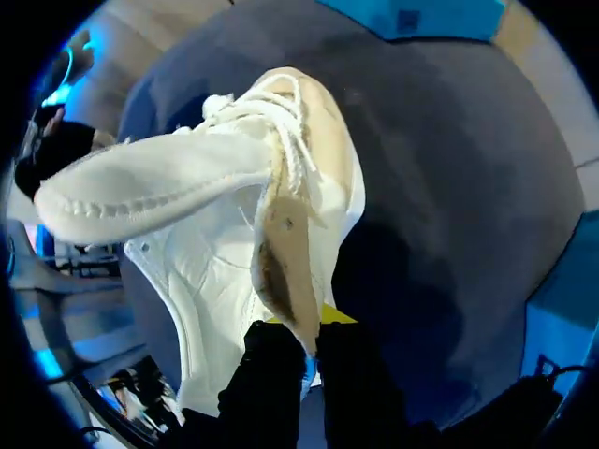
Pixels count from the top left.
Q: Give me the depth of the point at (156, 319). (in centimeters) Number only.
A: 23.8
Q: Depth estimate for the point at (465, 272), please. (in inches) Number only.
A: 5.9
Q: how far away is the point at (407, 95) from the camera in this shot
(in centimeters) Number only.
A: 16.6
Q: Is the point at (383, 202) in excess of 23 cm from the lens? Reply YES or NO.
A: NO
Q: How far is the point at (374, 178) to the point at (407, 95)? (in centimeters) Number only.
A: 11.6
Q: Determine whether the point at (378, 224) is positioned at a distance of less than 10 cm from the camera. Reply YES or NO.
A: NO
